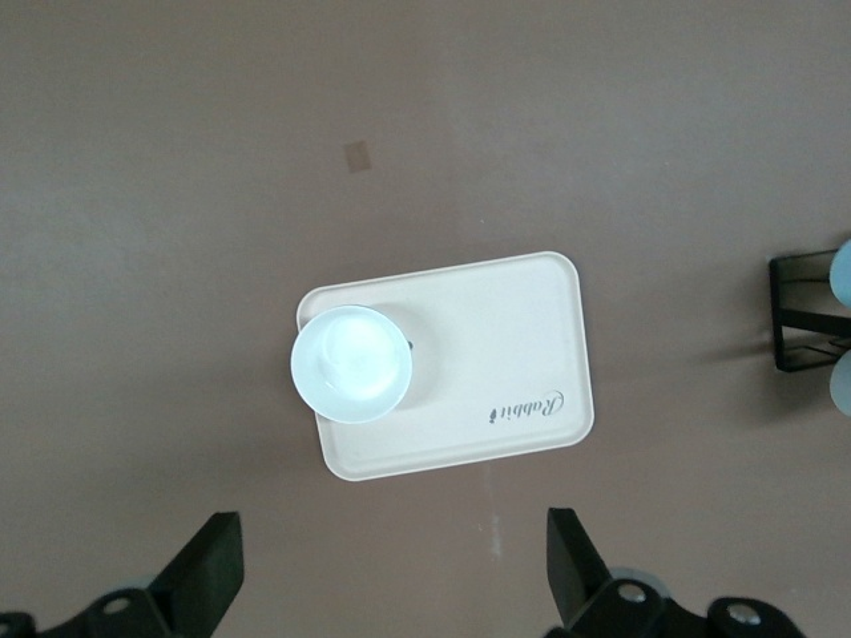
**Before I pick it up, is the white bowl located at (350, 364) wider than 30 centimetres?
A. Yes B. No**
B

